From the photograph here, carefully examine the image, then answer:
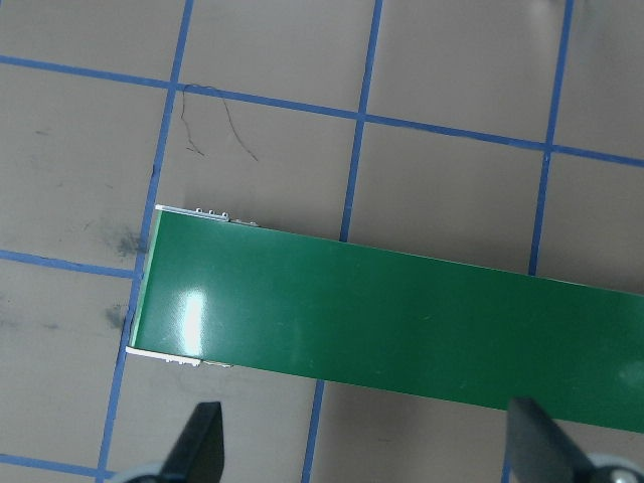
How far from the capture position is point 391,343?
19.78 inches

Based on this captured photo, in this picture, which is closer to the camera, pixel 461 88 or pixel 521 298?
pixel 521 298

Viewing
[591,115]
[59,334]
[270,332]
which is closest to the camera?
[270,332]

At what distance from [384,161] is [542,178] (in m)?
0.204

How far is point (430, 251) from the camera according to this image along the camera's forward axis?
0.582 m

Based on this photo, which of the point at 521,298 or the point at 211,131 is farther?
the point at 211,131

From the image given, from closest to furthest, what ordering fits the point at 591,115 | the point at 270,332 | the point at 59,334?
the point at 270,332 → the point at 59,334 → the point at 591,115

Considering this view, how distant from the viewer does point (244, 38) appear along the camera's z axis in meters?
0.595

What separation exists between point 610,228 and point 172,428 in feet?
1.957

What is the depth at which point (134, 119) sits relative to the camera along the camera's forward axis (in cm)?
58.1

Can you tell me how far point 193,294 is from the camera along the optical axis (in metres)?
0.500

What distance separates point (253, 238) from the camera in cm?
50.6

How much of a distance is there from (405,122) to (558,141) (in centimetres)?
20.1

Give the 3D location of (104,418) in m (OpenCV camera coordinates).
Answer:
(-0.266, 0.213, 0.552)

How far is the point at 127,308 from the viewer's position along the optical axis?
563mm

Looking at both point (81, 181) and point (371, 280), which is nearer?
point (371, 280)

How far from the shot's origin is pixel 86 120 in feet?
1.900

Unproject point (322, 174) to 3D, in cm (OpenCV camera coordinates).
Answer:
(-0.7, -8.1, 58.5)

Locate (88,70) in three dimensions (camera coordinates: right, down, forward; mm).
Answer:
(-302, -211, 584)

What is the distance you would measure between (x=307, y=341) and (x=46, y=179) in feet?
1.245

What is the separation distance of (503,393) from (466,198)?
23.5 centimetres

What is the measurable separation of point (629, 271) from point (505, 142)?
0.743 ft

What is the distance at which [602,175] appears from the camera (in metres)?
0.597
